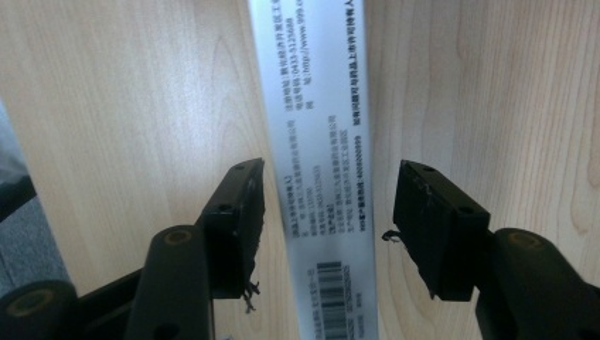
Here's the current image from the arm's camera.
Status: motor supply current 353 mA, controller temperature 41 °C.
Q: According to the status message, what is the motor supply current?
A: The motor supply current is 353 mA.
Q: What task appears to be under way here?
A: A gripper seems to be lined up to grasp a slim printed box.
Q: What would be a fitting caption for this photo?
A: Black gripper fingers on either side of a slim white printed box on a wooden surface.
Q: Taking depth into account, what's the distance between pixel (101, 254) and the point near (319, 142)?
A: 19.4 centimeters
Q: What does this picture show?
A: A long, narrow white box with printed Chinese text and a barcode lies on a light wood-grain surface between two black gripper fingers.
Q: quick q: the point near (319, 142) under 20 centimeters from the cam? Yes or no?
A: yes
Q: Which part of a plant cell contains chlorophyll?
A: The chloroplast
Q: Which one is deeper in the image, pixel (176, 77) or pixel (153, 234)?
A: pixel (153, 234)
